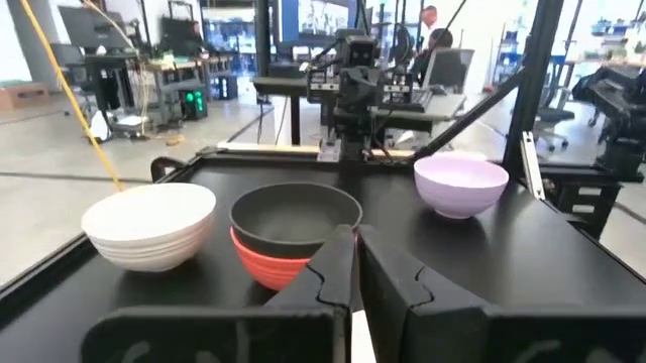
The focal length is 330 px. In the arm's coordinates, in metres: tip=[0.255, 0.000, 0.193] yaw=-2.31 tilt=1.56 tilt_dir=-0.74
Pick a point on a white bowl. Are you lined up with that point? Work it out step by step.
White bowl: pixel (151, 224)
Where the gripper would land if lowered vertically: below the image
Offset right in the image ~ -0.253 m
Offset up in the image ~ 0.310 m
Image right, in the arm's axes = (cos(yaw), sin(yaw)) = (cos(-2.31), sin(-2.31)) = (-0.674, -0.739)
Image up, in the arm's axes = (-sin(yaw), cos(yaw)) = (0.739, -0.674)
Move = offset right * image right + offset up * image up = -0.253 * (-0.674, -0.739) + 0.310 * (0.739, -0.674) = (0.400, -0.022) m
New position = tip + move = (0.255, 0.000) + (0.400, -0.022) = (0.655, -0.022) m
Distance to move = sqrt(0.400**2 + (-0.022)**2) = 0.401 m
Lined up (within 0.02 m)? 0.401 >= 0.02, so no
